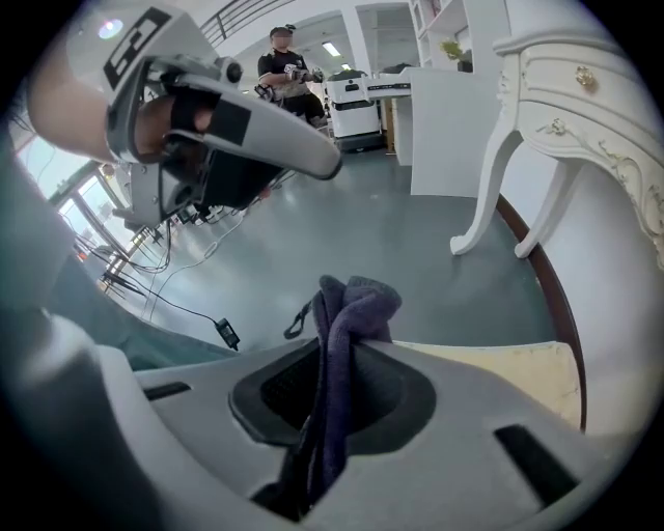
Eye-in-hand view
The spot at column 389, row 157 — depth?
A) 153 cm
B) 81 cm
A
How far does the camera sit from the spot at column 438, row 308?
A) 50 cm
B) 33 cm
A
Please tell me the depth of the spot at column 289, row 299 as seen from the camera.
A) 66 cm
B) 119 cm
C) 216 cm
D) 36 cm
A
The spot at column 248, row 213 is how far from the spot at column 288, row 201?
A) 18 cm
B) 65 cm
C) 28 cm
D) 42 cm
D
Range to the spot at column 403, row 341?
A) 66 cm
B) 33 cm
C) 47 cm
C
